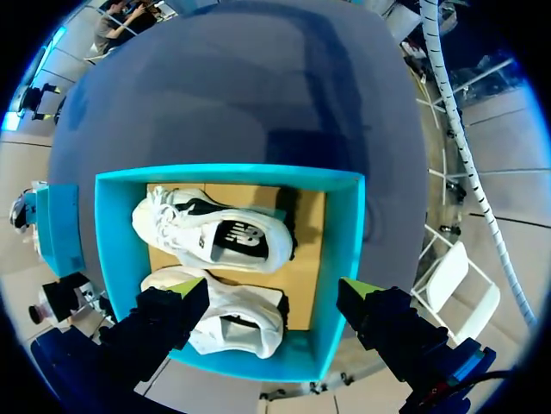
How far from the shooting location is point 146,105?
1.010ft

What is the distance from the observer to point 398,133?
284mm

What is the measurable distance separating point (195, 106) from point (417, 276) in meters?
1.692

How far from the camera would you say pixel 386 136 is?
0.941 feet

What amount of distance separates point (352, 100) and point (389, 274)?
1.177ft

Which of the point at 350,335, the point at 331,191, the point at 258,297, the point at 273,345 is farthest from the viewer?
the point at 350,335

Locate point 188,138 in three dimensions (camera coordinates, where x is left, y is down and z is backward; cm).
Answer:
(16.6, -14.2, -30.8)

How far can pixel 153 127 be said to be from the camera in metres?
0.310

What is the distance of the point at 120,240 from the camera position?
0.791 ft

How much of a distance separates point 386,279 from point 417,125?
0.347 meters

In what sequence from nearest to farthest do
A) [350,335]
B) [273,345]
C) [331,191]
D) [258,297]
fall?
[273,345] → [331,191] → [258,297] → [350,335]

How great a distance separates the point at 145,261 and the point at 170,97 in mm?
370

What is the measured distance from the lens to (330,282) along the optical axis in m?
0.235

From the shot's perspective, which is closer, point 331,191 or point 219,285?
point 331,191

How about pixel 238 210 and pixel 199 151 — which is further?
pixel 199 151

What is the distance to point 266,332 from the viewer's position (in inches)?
8.35

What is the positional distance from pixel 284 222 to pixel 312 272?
105 millimetres

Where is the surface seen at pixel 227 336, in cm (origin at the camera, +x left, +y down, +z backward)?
(7.9, 21.3, -25.0)

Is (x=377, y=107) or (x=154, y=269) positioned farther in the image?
(x=154, y=269)

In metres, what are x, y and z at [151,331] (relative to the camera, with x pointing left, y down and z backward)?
(0.047, 0.045, -0.046)

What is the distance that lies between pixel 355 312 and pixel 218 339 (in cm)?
23.4

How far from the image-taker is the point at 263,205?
30.3cm

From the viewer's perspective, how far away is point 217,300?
24.0cm
